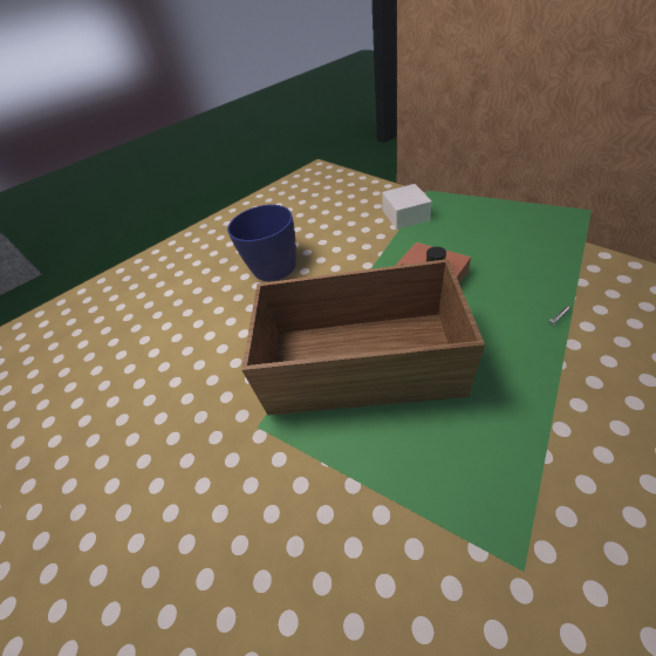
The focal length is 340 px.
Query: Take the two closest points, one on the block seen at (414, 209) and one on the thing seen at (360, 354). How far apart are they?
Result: 0.207 meters
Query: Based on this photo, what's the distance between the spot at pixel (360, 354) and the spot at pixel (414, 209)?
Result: 0.356 meters
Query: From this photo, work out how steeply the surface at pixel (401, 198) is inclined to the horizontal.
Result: 0°
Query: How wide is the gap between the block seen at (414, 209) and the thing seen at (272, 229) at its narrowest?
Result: 0.172 meters
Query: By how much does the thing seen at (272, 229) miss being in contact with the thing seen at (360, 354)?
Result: 0.100 meters
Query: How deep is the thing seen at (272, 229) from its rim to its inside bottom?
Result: 0.077 meters
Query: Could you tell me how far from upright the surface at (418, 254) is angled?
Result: 90°
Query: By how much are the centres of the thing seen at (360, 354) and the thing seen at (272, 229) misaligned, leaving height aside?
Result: 0.244 meters
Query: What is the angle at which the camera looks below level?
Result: 47°
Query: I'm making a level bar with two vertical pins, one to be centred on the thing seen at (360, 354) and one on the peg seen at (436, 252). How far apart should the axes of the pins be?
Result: 0.164 meters
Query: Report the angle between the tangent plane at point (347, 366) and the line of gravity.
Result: 0°
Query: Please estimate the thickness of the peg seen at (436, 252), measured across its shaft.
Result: 0.025 meters
